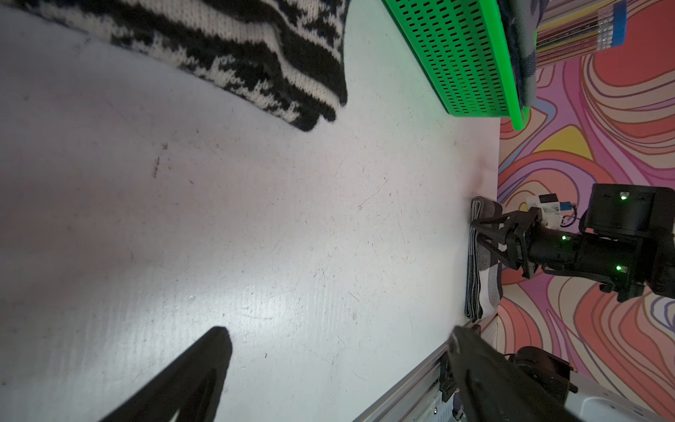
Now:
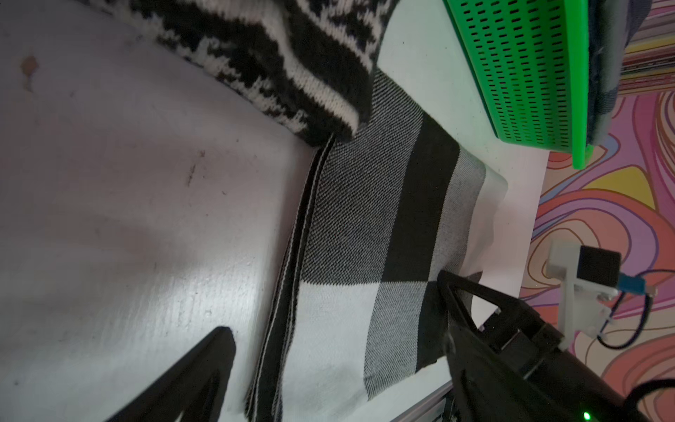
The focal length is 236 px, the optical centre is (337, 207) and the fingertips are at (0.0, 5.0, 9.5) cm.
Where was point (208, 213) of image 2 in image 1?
[178, 202]
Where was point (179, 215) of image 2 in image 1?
[149, 205]
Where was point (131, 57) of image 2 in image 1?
[82, 59]
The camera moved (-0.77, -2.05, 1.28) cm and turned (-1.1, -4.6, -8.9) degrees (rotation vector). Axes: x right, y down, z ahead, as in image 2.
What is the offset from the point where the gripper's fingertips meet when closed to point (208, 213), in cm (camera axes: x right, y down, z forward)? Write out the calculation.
Same point in image 1: (178, 202)
Lens distortion: small
Without the rotation = (178, 202) rotated by (1.1, 4.6, 8.9) degrees = (207, 176)
Shift in y = 176 - 213 = -37 px
Pixels from centre = 176 - 207 = -31 px
Depth = (focal length * move down - pixels from centre * move ahead) / shift = (236 * (-2.05) - (-31) * 1.28) / (-37) = (-483.8 - (-39.68)) / (-37) = -444.12 / (-37) = 12.0 cm
Right of the camera = (x - centre x) * depth / focal length = (208 - 337) * 12.0 / 236 = -6.6 cm
Down from the camera = (y - centre y) * depth / focal length = (213 - 207) * 12.0 / 236 = 0.3 cm
Offset = (right, down, depth) - fingertips = (-6.6, 0.3, 12.0) - (0.0, 5.0, 9.5) = (-6.6, -4.7, 2.5) cm
Would the fingertips close on that exact spot? no
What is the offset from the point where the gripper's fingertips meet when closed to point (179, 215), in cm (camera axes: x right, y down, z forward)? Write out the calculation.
Same point in image 1: (149, 205)
Lens distortion: small
Without the rotation = (149, 205) rotated by (1.1, 4.6, 8.9) degrees = (181, 175)
Shift in y = 175 - 215 = -40 px
Pixels from centre = 175 - 207 = -32 px
Depth = (focal length * move down - pixels from centre * move ahead) / shift = (236 * (-2.05) - (-32) * 1.28) / (-40) = (-483.8 - (-40.96)) / (-40) = -442.84 / (-40) = 11.1 cm
Right of the camera = (x - centre x) * depth / focal length = (179 - 337) * 11.1 / 236 = -7.4 cm
Down from the camera = (y - centre y) * depth / focal length = (215 - 207) * 11.1 / 236 = 0.4 cm
Offset = (right, down, depth) - fingertips = (-7.4, 0.4, 11.1) - (0.0, 5.0, 9.5) = (-7.4, -4.6, 1.6) cm
Would the fingertips close on that exact spot? no
